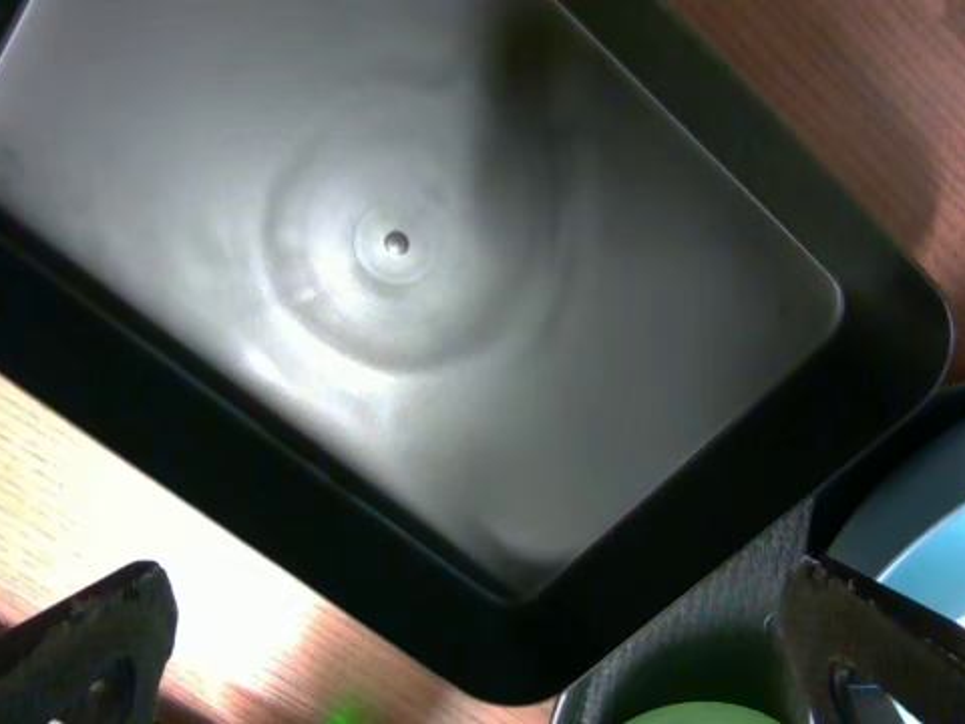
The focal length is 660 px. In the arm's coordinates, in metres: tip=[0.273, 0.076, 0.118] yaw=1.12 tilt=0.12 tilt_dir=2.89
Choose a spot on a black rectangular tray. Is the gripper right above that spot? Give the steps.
Black rectangular tray: pixel (3, 298)
Where the gripper would land: (486, 336)
Offset right in the picture ~ -0.154 m
Offset up in the picture ~ 0.013 m
Picture right, in the arm's axes = (cos(yaw), sin(yaw)) = (cos(1.12), sin(1.12)) = (0.436, 0.900)
Picture up, in the arm's axes = (-sin(yaw), cos(yaw)) = (-0.900, 0.436)
Move = offset right * picture right + offset up * picture up = -0.154 * (0.436, 0.900) + 0.013 * (-0.900, 0.436) = (-0.079, -0.133) m
Target = tip + move = (0.273, 0.076) + (-0.079, -0.133) = (0.194, -0.057) m
Distance to move = sqrt((-0.079)**2 + (-0.133)**2) = 0.155 m
Lined up (within 0.02 m)? 0.155 >= 0.02, so no
